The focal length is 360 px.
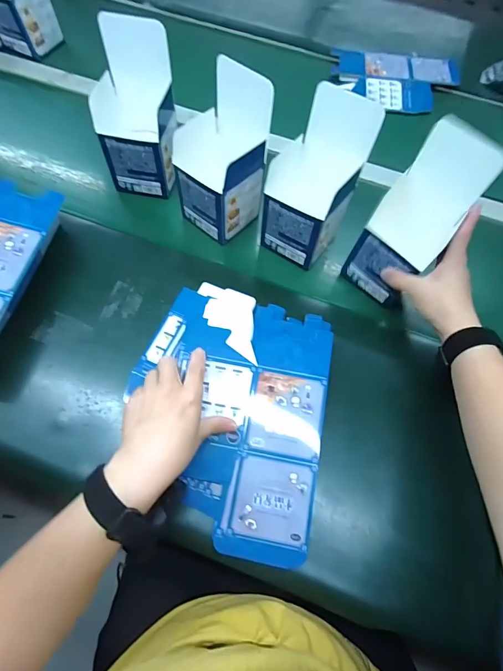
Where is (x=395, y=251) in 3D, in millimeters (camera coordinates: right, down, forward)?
(160, -94, 397)

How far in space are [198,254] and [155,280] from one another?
9.7cm

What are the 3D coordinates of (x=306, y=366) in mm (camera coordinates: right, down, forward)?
(62, 35, 401)

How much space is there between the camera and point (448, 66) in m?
0.66

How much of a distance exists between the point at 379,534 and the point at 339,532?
4.1 centimetres

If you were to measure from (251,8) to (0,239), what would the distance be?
0.74 metres

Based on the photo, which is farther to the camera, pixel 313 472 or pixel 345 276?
pixel 345 276

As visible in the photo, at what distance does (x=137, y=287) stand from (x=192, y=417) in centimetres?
22.0

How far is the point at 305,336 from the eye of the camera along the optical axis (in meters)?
0.41

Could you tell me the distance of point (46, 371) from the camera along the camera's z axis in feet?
1.37

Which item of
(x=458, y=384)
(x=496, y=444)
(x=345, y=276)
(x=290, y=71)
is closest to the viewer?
(x=496, y=444)

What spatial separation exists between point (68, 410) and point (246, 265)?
31.3 centimetres

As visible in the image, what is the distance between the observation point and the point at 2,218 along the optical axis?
0.42 metres

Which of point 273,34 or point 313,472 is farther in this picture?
point 273,34

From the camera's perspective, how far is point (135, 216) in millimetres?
543

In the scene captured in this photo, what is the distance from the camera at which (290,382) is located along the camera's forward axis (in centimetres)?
39.6

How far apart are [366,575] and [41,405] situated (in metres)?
0.39

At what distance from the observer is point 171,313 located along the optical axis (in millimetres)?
448

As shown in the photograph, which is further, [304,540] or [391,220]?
[391,220]

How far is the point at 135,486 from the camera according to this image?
28.3cm

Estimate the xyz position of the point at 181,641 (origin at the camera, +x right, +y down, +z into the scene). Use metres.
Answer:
(-0.068, 0.298, 0.347)

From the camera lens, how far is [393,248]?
397 millimetres

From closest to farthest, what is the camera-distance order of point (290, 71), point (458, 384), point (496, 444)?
point (496, 444) → point (458, 384) → point (290, 71)
